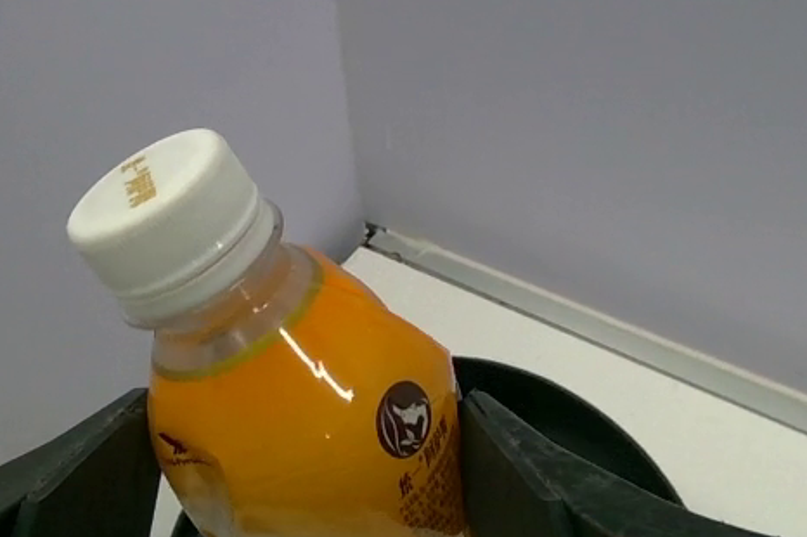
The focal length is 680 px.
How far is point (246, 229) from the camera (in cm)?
10.9
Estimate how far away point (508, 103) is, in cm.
51.2
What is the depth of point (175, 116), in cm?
45.7
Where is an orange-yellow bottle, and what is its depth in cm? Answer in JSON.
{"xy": [303, 406], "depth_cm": 11.1}
